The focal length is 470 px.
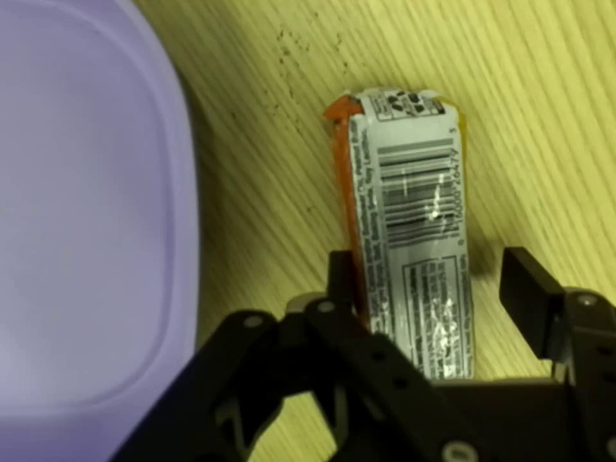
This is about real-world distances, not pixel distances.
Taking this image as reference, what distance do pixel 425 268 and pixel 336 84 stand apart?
0.071 m

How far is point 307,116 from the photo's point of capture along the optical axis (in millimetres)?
166

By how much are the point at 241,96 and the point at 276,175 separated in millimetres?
30

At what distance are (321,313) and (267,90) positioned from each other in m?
0.086

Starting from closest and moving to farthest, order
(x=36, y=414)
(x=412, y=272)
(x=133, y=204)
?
(x=412, y=272), (x=133, y=204), (x=36, y=414)

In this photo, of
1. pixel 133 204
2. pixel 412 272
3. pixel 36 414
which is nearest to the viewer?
pixel 412 272

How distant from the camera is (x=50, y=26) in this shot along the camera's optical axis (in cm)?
16.0

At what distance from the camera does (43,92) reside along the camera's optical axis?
16.5cm

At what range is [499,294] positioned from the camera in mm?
163

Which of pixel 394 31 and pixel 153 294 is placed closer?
pixel 394 31

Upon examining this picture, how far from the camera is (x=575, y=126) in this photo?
16.3cm

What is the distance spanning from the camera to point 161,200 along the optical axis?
0.563 ft

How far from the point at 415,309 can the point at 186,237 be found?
0.078 metres

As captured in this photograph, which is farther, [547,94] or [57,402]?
[57,402]

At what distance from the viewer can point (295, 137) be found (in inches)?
6.60

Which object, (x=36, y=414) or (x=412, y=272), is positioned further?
(x=36, y=414)

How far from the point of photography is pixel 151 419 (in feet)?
0.284

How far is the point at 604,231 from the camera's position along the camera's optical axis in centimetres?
17.2

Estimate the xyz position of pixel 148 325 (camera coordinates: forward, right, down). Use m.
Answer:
(0.183, -0.060, 0.036)

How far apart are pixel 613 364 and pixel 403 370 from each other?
40 mm

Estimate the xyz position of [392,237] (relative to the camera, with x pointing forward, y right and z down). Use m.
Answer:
(0.148, 0.027, 0.002)

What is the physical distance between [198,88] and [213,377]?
0.106 metres

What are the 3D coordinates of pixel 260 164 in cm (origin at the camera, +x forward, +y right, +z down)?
(17.0, -1.7, -2.4)
